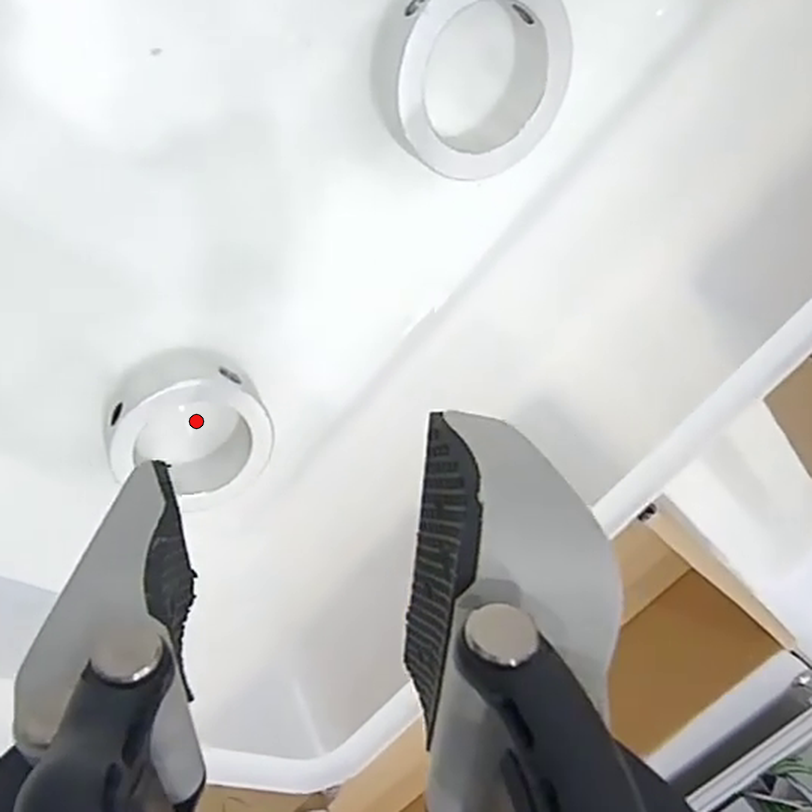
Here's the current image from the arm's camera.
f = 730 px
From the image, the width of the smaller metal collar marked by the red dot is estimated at 0.048 metres.
